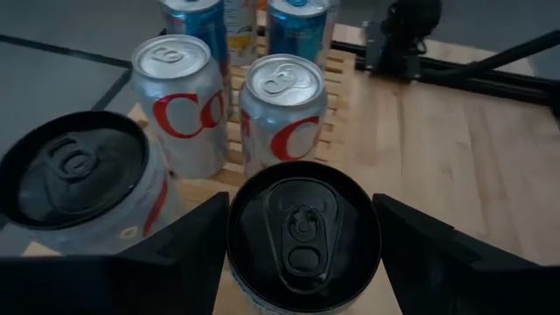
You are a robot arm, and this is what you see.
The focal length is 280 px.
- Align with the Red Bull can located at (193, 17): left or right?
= left
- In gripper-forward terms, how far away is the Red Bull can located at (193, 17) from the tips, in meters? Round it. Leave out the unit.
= 0.15
